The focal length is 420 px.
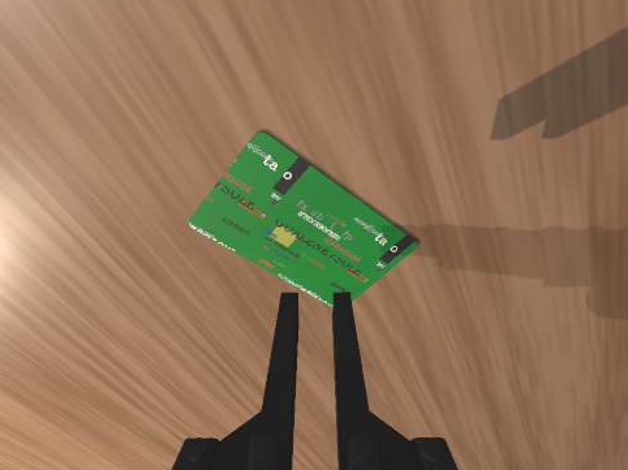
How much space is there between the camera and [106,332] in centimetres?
21.5

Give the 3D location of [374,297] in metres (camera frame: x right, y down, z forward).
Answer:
(0.030, 0.031, 0.204)

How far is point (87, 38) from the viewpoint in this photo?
0.132 metres

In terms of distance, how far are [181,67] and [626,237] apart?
0.648 feet

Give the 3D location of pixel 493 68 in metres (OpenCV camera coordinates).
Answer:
(0.061, -0.056, 0.140)

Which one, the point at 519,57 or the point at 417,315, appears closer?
the point at 519,57

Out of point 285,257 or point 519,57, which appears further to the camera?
point 285,257

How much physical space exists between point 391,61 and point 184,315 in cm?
15.1

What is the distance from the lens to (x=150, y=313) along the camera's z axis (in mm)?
207

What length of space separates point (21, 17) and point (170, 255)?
9.8 cm

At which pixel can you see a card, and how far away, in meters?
(299, 223), 0.175 meters

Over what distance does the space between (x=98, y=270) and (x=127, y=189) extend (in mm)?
48

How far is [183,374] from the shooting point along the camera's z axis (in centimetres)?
23.7

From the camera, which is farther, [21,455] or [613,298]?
[21,455]

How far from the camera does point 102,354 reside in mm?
225

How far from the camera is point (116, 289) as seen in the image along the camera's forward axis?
0.197 metres

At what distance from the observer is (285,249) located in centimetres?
18.4

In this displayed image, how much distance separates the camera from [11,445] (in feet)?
0.916
